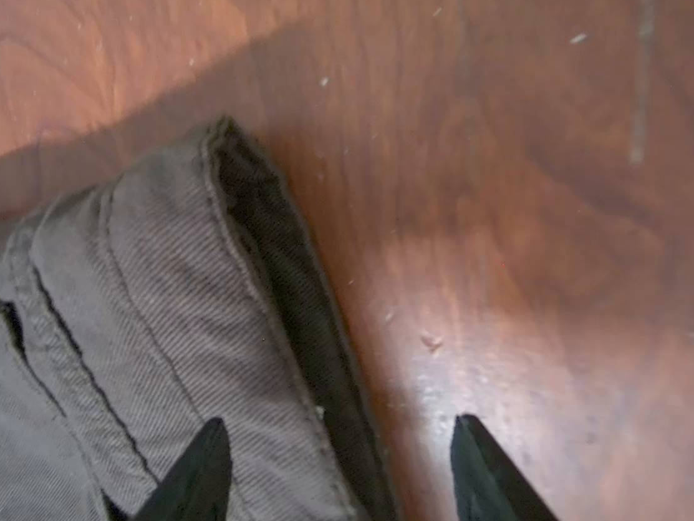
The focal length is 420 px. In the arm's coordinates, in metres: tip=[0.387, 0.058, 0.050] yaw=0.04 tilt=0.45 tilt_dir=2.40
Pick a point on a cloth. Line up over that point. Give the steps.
Cloth: pixel (1, 370)
Where the gripper would land: (393, 364)
Error right in the image ≈ -0.161 m
Error up in the image ≈ -0.025 m
Image right, in the arm's axes = (cos(yaw), sin(yaw)) = (cos(0.04), sin(0.04)) = (0.999, 0.040)
Image up, in the arm's axes = (-sin(yaw), cos(yaw)) = (-0.040, 0.999)
Move = error right × image right + error up × image up = -0.161 × (0.999, 0.040) + (-0.025) × (-0.040, 0.999) = (-0.160, -0.031) m
Target = tip + move = (0.387, 0.058) + (-0.160, -0.031) = (0.227, 0.027) m
Length of the move = √((-0.160)² + (-0.031)²) = 0.163 m
Lined up before the move (within 0.02 m)? 0.163 ≥ 0.02, so no
